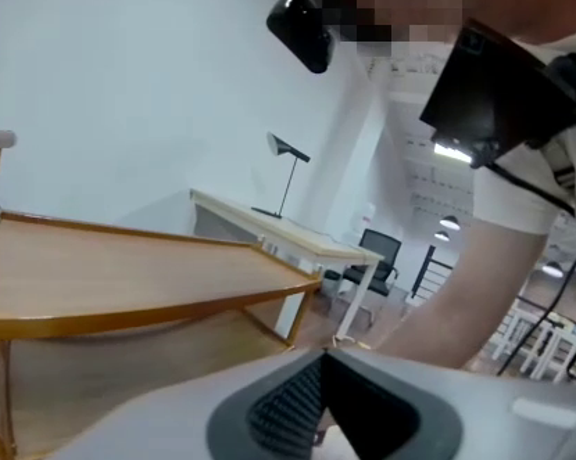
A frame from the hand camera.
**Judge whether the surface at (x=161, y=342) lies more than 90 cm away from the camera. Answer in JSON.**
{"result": false}

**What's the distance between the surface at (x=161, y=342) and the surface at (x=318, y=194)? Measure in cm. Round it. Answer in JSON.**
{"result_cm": 185}

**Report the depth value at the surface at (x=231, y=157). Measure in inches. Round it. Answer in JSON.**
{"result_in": 52}

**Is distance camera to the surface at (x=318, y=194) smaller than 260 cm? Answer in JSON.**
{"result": true}

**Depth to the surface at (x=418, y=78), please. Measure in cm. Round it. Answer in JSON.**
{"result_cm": 181}

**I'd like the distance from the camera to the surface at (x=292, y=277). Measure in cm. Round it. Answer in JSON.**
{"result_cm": 51}

